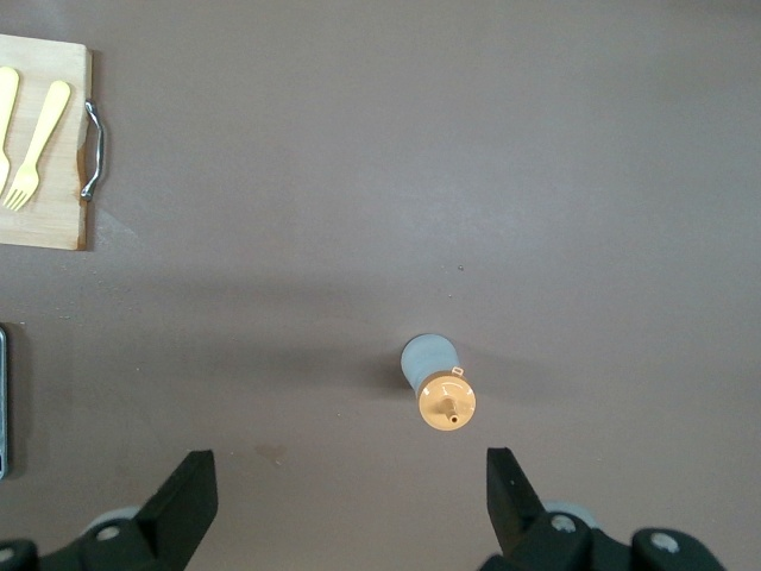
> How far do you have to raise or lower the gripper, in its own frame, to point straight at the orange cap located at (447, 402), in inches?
Shift 3.0 in down.
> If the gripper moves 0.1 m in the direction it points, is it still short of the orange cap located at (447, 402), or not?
Yes.
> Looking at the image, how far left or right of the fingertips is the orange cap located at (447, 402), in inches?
Roughly 2.9 in to the right.
